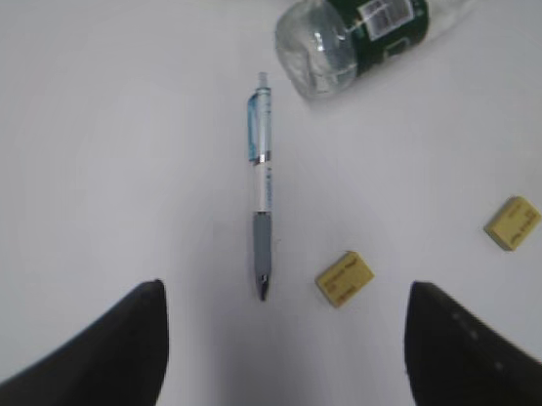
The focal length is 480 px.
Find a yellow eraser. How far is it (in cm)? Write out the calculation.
Pixel: (350, 273)
Edges: (325, 295), (363, 262)
Span in pixels = sqrt((363 - 325)^2 + (295 - 262)^2) = 50 px
True span ≈ 3.2 cm
Depth = focal length * true span / span in pixels = 480 * 3.2 / 50 = 30.7 cm
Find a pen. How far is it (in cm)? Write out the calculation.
Pixel: (259, 106)
Edges: (259, 75), (261, 300)
Span in pixels = sqrt((261 - 259)^2 + (300 - 75)^2) = 225 px
True span ≈ 14.8 cm
Depth = focal length * true span / span in pixels = 480 * 14.8 / 225 = 31.6 cm
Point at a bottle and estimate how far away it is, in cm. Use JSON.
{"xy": [356, 24], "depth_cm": 27.6}
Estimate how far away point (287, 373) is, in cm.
30.3
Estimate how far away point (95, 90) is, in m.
0.310
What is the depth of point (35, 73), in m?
0.307
